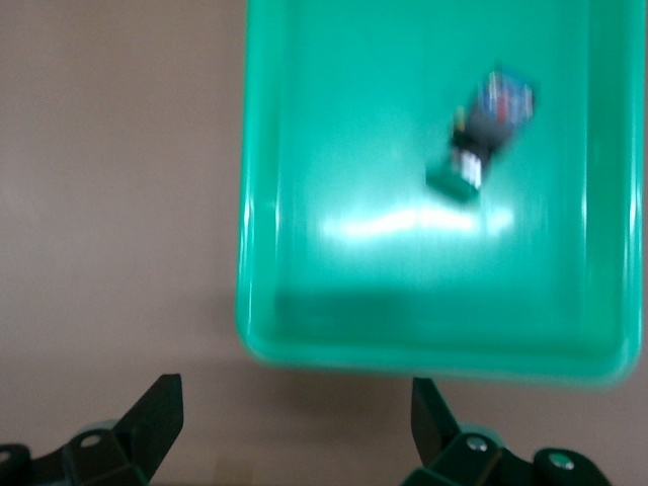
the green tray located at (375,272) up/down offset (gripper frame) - 2.7 cm up
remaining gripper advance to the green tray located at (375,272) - 11.5 cm
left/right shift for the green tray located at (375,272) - 4.6 cm to the right
